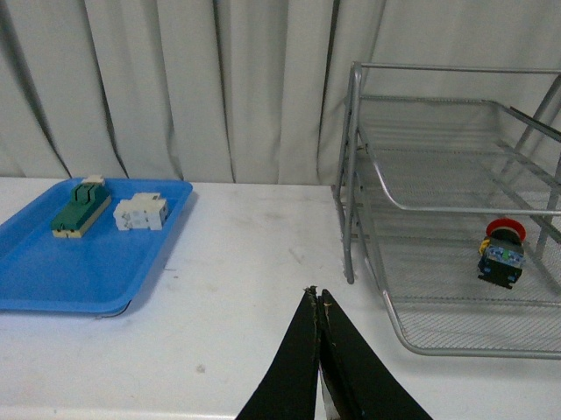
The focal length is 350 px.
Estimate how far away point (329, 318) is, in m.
0.08
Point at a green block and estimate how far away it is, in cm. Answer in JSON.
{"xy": [81, 207], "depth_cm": 58.8}
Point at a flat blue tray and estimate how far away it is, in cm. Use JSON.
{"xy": [88, 262], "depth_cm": 50.9}
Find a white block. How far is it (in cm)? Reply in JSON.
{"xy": [139, 212], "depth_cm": 56.4}
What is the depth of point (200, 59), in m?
0.57
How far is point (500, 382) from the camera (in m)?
0.36
